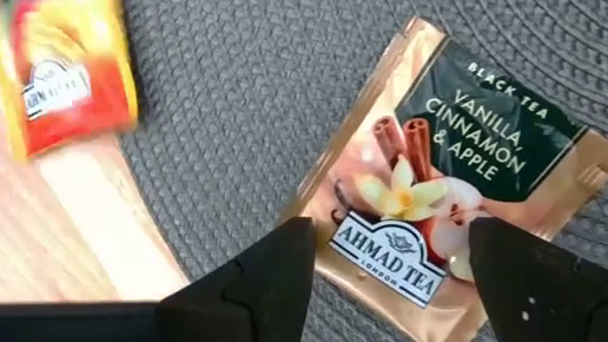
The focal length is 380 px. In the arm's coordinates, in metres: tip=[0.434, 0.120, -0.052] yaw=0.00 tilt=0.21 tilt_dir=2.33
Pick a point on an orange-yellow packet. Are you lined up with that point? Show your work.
Orange-yellow packet: at (52, 38)
Going straight down, the gripper lands at: (393, 224)
Gap right in the picture: about -0.119 m
Gap up in the picture: about 0.055 m
Picture right, in the arm's axes = (cos(yaw), sin(yaw)) = (cos(0.00), sin(0.00)) = (1.000, 0.000)
Picture up, in the arm's axes = (-sin(yaw), cos(yaw)) = (0.000, 1.000)
Move = gap right * picture right + gap up * picture up = -0.119 * (1.000, 0.000) + 0.055 * (0.000, 1.000) = (-0.119, 0.055) m
Goal = tip + move = (0.434, 0.120) + (-0.119, 0.055) = (0.315, 0.175) m
Length of the move = sqrt((-0.119)^2 + 0.055^2) = 0.131 m
Lined up (within 0.02 m)? 0.131 >= 0.02, so no
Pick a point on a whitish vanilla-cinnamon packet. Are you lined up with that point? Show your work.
Whitish vanilla-cinnamon packet: at (455, 151)
Going straight down, the gripper lands at: (393, 224)
Gap right in the picture: about 0.016 m
Gap up in the picture: about 0.021 m
Picture right, in the arm's axes = (cos(yaw), sin(yaw)) = (cos(0.00), sin(0.00)) = (1.000, 0.000)
Picture up, in the arm's axes = (-sin(yaw), cos(yaw)) = (0.000, 1.000)
Move = gap right * picture right + gap up * picture up = 0.016 * (1.000, 0.000) + 0.021 * (0.000, 1.000) = (0.016, 0.021) m
Goal = tip + move = (0.434, 0.120) + (0.016, 0.021) = (0.450, 0.141) m
Length of the move = sqrt(0.016^2 + 0.021^2) = 0.026 m
Lined up (within 0.02 m)? 0.026 >= 0.02, so no
